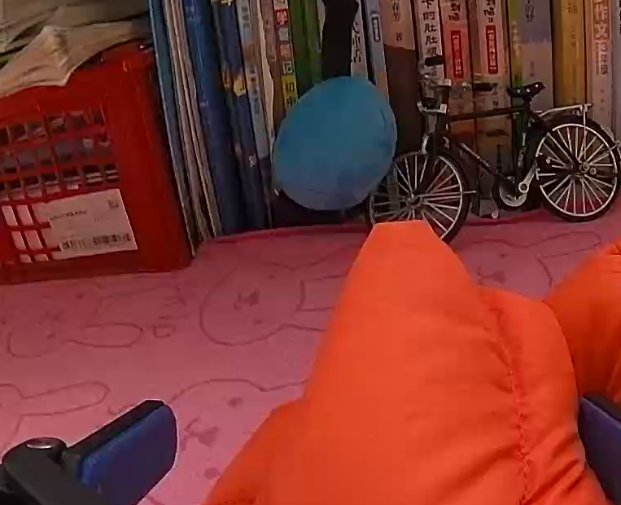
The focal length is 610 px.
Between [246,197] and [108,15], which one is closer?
[108,15]

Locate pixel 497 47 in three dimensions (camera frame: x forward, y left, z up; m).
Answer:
(0.347, -0.113, 0.127)

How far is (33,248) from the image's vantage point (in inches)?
15.21

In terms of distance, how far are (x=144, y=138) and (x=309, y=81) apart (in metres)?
0.101

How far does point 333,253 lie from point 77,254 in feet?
0.560

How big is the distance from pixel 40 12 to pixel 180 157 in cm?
12.4

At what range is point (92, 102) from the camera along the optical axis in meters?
0.331

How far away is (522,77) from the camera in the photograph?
1.254 ft

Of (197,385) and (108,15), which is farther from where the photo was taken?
(108,15)

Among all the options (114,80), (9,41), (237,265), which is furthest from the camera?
(237,265)

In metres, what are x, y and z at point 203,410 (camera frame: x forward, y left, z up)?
(0.255, 0.047, -0.068)

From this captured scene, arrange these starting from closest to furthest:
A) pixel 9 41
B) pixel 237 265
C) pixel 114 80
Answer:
pixel 9 41, pixel 114 80, pixel 237 265

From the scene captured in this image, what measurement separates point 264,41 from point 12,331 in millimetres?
227

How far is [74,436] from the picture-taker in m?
0.250

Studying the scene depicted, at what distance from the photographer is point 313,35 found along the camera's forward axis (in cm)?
33.3

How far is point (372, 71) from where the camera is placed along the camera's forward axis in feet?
1.151

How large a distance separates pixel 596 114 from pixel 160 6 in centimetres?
28.4

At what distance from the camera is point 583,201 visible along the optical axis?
34.8 cm

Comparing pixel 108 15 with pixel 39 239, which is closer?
pixel 108 15

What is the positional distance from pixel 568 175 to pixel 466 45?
103 millimetres

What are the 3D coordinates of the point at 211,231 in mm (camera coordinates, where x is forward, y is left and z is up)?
(392, 65, 14)

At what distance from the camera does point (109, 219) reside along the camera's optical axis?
1.210ft

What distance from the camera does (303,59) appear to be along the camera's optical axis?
1.109ft
